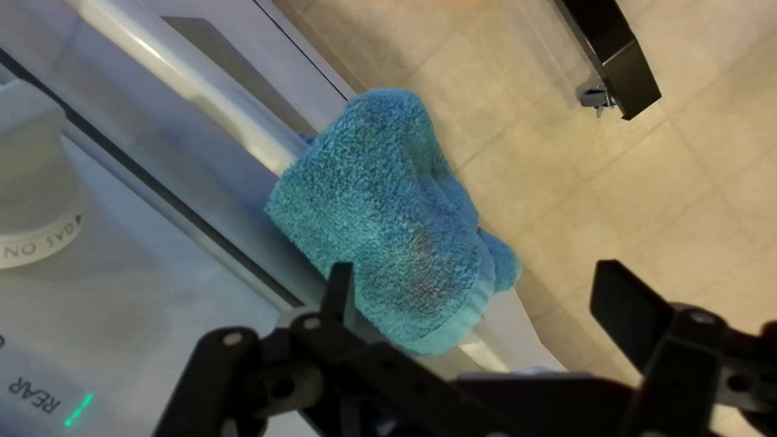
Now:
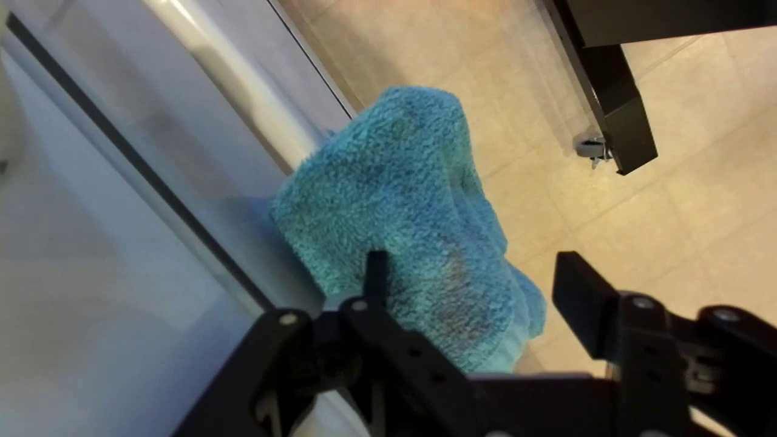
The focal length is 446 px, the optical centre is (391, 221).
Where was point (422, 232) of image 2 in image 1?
[387, 217]
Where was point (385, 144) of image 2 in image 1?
[350, 149]
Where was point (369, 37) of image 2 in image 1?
[360, 19]
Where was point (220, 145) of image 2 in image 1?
[224, 162]
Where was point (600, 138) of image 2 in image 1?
[601, 86]
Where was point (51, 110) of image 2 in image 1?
[93, 167]
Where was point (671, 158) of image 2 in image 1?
[679, 95]
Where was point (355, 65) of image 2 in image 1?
[350, 48]
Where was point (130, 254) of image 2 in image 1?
[165, 264]
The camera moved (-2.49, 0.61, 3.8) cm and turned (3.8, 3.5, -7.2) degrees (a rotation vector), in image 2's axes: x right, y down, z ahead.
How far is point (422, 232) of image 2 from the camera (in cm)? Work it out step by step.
Match in image 1: (387, 217)
Lens distortion: small
Without the rotation = (387, 217) rotated by (-3.8, -3.5, 7.2) degrees = (358, 244)
Disparity in x = 358 - 422 = -64 px
Pixels from centre = 358 - 391 = -33 px
Depth = (focal length · move right - pixels from centre · move ahead) / disparity = (446 · (-2.49) - (-33) · 3.8) / (-64) = (-1110.54 - (-125.4)) / (-64) = -985.14 / (-64) = 15.4 cm
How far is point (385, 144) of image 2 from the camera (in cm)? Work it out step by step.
Match in image 1: (350, 149)
Lens distortion: small
Without the rotation = (350, 149) rotated by (-3.8, -3.5, 7.2) degrees = (330, 172)
Disparity in x = 330 - 385 = -55 px
Pixels from centre = 330 - 391 = -61 px
Depth = (focal length · move right - pixels from centre · move ahead) / disparity = (446 · (-2.49) - (-61) · 3.8) / (-55) = (-1110.54 - (-231.8)) / (-55) = -878.74 / (-55) = 16.0 cm
